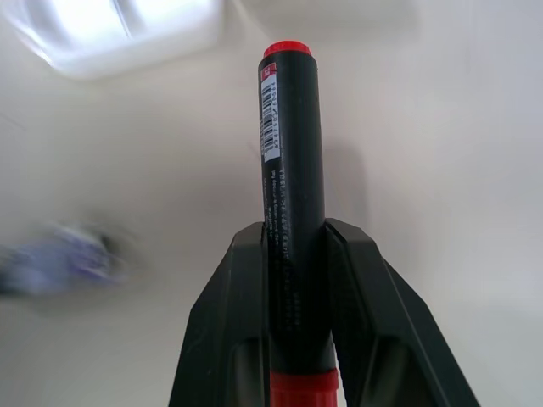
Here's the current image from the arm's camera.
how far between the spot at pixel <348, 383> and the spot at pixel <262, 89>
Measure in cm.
7.8

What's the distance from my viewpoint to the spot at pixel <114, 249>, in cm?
12.8

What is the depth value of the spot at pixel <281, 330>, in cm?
8.1

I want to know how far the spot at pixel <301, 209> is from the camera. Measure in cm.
8.7

